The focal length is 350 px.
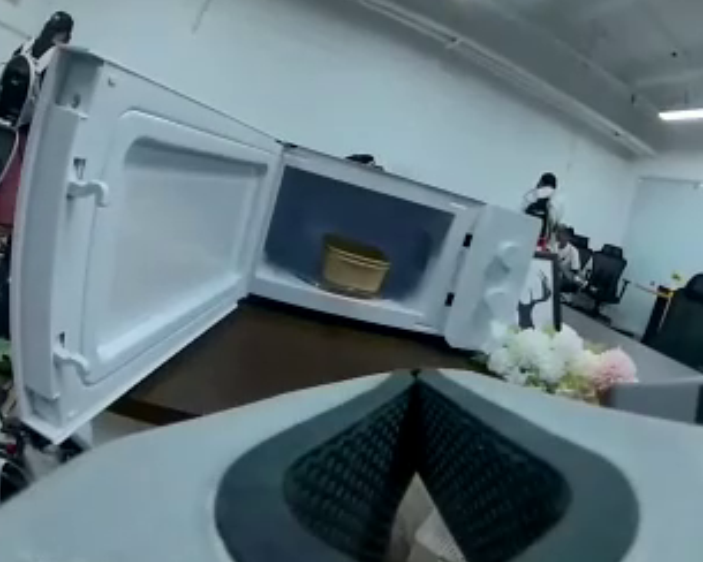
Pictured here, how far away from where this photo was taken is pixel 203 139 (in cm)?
28.5

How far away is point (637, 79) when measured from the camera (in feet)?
10.304

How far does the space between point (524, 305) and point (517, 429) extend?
0.686 meters

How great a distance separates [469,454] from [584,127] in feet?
17.832

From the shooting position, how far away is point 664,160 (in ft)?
12.321

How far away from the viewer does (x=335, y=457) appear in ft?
0.266

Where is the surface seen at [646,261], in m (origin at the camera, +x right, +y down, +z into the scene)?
(4.277, -0.088, 4.018)

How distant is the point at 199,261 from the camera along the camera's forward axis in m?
0.385

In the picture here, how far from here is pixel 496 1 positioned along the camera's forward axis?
297.1cm

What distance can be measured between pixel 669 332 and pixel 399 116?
3.281 metres

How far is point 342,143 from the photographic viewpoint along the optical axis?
141.72 inches

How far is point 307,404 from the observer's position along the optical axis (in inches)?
3.79

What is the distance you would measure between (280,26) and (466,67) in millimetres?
2224

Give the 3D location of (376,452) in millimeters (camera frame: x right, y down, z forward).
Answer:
(6, 47, 94)

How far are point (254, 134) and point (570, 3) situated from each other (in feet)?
14.523

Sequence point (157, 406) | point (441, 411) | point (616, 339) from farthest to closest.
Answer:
1. point (616, 339)
2. point (157, 406)
3. point (441, 411)

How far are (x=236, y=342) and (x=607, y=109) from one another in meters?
5.241

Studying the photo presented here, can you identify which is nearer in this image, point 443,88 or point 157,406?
point 157,406

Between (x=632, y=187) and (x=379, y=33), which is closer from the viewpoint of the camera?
(x=379, y=33)

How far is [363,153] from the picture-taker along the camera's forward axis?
3653 mm

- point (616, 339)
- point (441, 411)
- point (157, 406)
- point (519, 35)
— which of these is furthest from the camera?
point (519, 35)

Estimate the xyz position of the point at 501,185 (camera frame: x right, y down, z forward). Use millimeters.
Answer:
(1874, -1171, 3976)

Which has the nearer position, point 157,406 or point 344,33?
point 157,406
